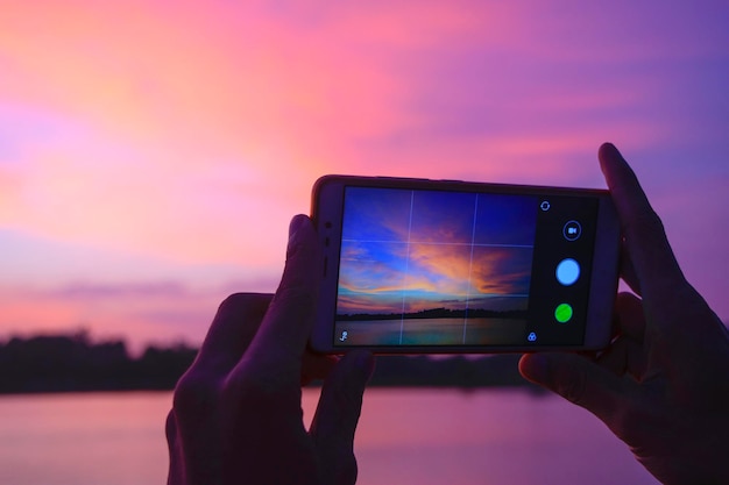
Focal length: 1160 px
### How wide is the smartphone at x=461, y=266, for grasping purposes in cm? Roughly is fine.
8

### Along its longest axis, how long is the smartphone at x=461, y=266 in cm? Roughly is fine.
14

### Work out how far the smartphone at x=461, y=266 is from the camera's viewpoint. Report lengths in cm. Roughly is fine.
57

